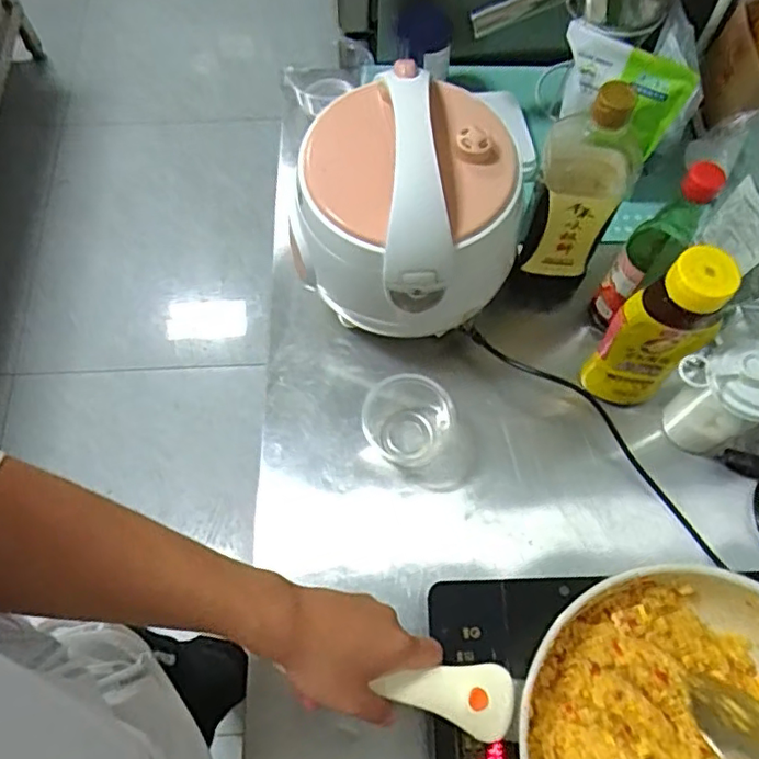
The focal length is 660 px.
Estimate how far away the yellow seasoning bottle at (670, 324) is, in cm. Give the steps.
Endpoints: (588, 392), (732, 257)
Physical size ≈ 18.6 cm
Apparent size = √((732 − 588)² + (392 − 257)²) = 197 px
Distance from the camera = focal length × physical size ÷ apparent size = 660 × 18.6 ÷ 197 = 62.3 cm
